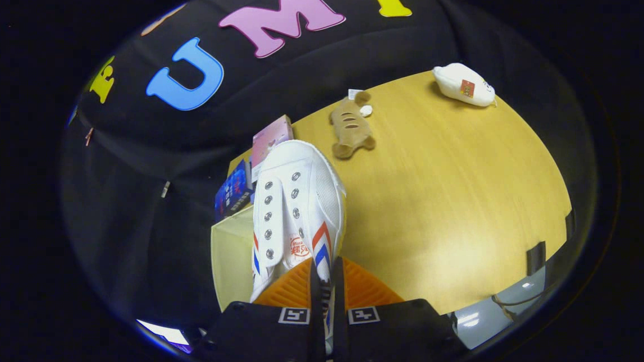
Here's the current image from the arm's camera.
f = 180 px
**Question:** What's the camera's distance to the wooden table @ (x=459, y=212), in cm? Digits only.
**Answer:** 29.6

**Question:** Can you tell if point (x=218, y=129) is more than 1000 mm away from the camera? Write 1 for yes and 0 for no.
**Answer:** 0

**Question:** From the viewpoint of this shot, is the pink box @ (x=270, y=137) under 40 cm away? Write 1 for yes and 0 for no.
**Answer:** 0

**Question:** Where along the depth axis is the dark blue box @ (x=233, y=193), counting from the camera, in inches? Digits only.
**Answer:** 24.5

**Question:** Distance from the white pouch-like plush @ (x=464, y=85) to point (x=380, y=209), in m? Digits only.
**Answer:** 0.441

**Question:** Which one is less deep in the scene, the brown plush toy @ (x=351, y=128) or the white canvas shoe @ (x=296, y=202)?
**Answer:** white canvas shoe

